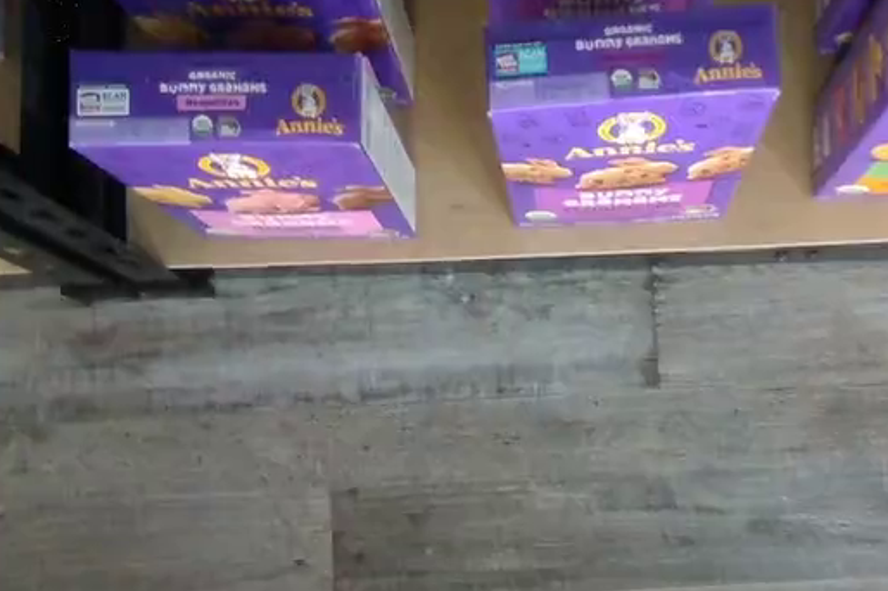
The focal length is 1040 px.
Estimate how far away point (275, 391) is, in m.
0.755
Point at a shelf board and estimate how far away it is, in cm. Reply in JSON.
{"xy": [776, 213], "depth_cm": 69.1}
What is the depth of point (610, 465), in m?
0.743
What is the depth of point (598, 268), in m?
0.759
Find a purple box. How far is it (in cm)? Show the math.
Position in the image: (631, 118)
Endpoints: (495, 128), (773, 108)
Size in pixels = √((773 − 495)² + (128 − 108)²) = 279 px
True size ≈ 13.6 cm
Distance from the camera = focal length × true size ÷ size in pixels = 1040 × 13.6 ÷ 279 = 50.7 cm
